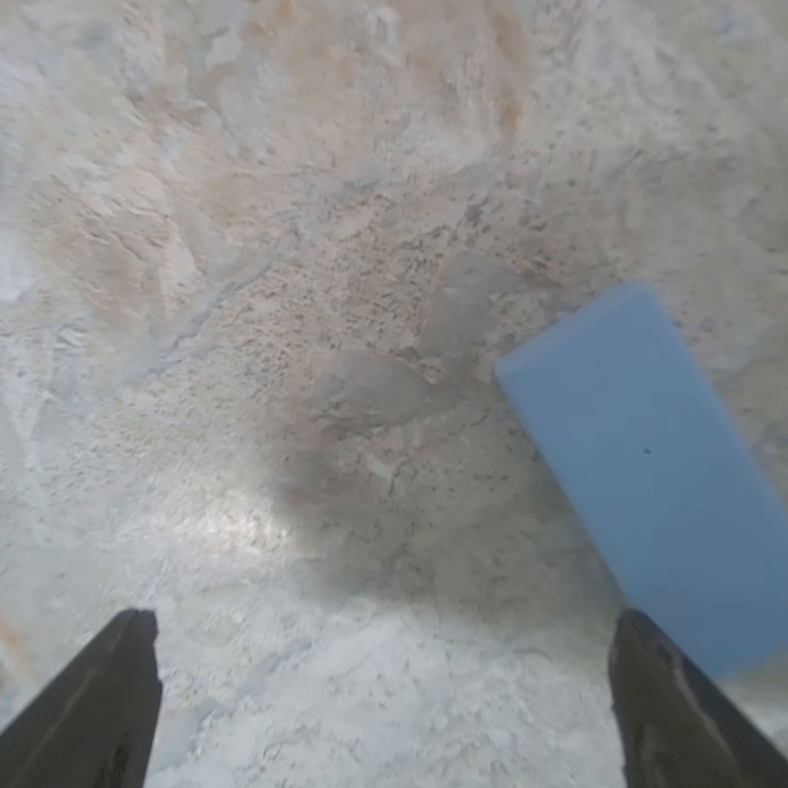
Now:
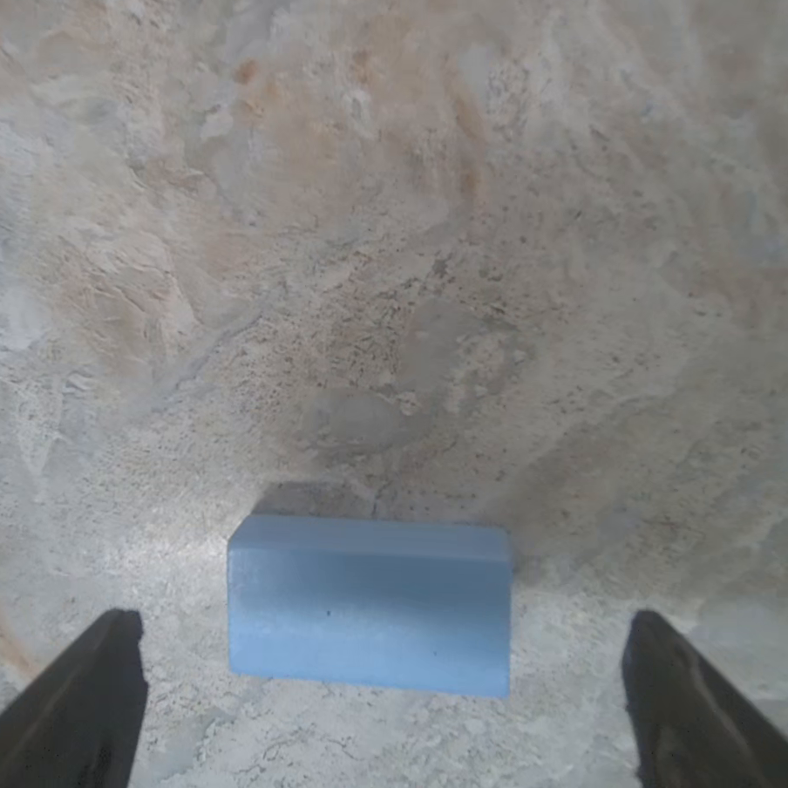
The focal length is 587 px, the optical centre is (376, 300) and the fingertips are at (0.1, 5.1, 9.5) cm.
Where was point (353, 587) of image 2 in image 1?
[364, 577]
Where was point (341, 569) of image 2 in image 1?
[352, 556]
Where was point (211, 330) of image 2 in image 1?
[214, 282]
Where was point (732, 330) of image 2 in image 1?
out of view
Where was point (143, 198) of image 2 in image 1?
[141, 132]
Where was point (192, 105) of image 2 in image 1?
[196, 27]
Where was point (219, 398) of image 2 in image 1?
[221, 359]
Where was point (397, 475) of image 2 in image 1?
[418, 451]
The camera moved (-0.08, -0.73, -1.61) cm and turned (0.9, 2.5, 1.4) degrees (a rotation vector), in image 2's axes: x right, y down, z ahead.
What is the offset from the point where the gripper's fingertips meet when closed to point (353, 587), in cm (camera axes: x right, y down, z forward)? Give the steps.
In image 1: (364, 577)
Lens distortion: small
Without the rotation = (364, 577) rotated by (-0.9, -2.5, -1.4) degrees = (345, 589)
Shift in x = 345 - 353 = -8 px, too small to triangulate
Estimated depth ≈ 12.1 cm
Right of the camera ≈ -0.5 cm
Down from the camera ≈ 5.5 cm
Offset = (right, down, depth) - fingertips = (-0.5, 5.5, 12.1) - (0.1, 5.1, 9.5) = (-0.6, 0.4, 2.6) cm
Between the fingers? no
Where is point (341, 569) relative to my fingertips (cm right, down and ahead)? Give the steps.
In image 1: (352, 556)
Lens distortion: small
Without the rotation = (352, 556) rotated by (-0.9, -2.5, -1.4) degrees = (332, 569)
Shift in x = 332 - 341 = -9 px, too small to triangulate
Estimated depth ≈ 12.1 cm
Right of the camera ≈ -0.7 cm
Down from the camera ≈ 5.1 cm
Offset = (right, down, depth) - fingertips = (-0.7, 5.1, 12.1) - (0.1, 5.1, 9.5) = (-0.8, 0.0, 2.6) cm
Between the fingers? no
